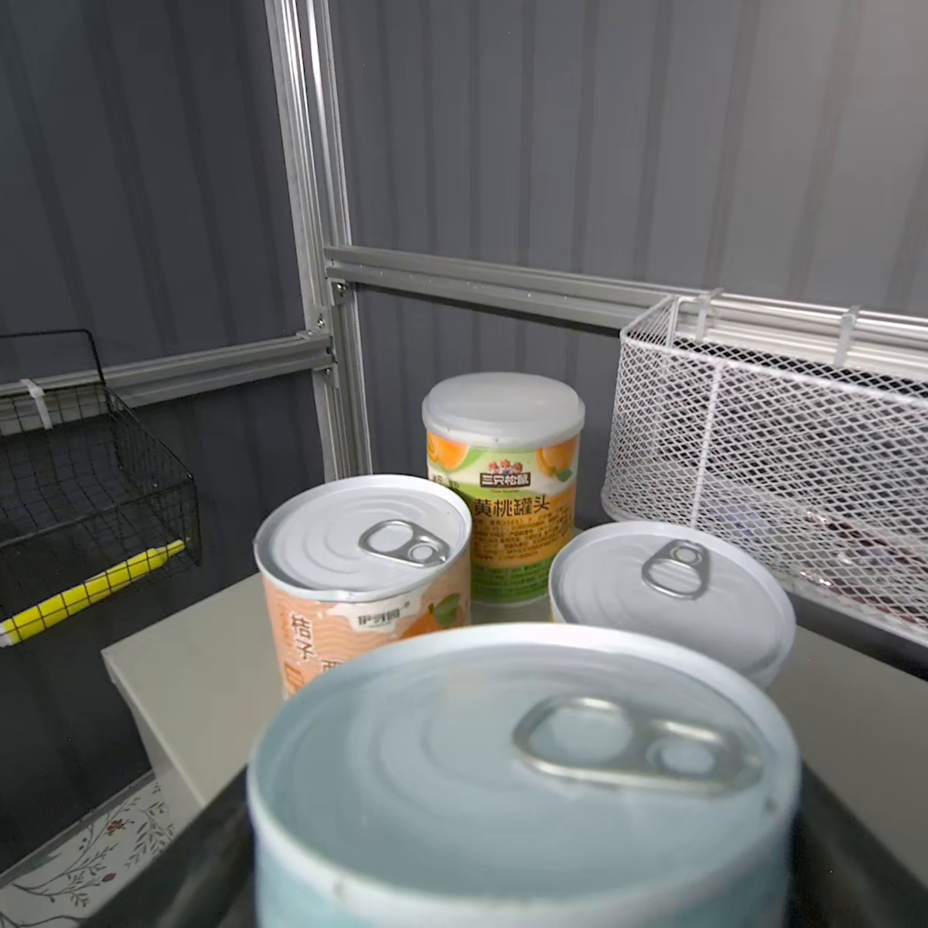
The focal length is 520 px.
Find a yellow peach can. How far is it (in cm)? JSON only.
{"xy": [514, 497], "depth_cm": 22.5}
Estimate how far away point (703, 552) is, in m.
0.19
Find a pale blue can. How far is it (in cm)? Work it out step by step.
Pixel: (522, 772)
Opposite edges: (249, 775), (798, 775)
Size in the image = 798 - 249 = 549 px
Physical size: about 7.5 cm
Depth = focal length * physical size / size in the image = 520 * 7.5 / 549 = 7.1 cm
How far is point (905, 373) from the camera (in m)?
0.30
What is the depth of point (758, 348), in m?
0.34
